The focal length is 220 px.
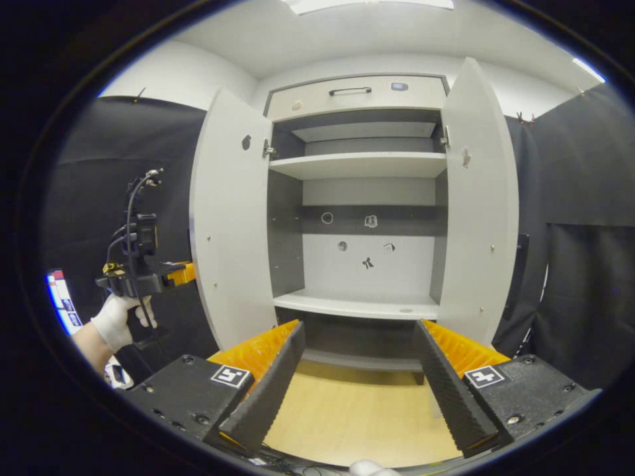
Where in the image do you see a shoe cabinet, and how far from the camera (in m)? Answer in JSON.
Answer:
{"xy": [362, 198], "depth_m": 0.811}

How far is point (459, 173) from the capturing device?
340 mm

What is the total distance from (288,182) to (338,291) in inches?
21.10

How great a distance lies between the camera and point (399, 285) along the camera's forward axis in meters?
0.806

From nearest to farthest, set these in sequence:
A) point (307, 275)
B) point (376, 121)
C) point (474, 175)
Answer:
point (474, 175)
point (376, 121)
point (307, 275)

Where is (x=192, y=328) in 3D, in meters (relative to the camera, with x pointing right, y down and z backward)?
(-0.869, 0.654, -1.110)

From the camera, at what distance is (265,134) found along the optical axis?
1.792 feet

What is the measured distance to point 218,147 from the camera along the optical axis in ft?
1.291

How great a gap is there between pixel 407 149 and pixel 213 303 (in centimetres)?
83.5

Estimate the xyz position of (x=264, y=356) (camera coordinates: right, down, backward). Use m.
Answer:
(-0.034, 0.074, -0.101)

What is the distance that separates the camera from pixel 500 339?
784mm

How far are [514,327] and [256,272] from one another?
56.38 inches

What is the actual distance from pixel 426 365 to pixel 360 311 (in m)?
0.490

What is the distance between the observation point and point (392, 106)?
42.6 centimetres

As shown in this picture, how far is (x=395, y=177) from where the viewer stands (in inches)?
29.54

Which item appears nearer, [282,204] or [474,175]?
[474,175]

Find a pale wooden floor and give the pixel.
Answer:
[356,423]

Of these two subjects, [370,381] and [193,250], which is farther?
[370,381]

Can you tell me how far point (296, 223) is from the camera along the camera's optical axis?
0.848m
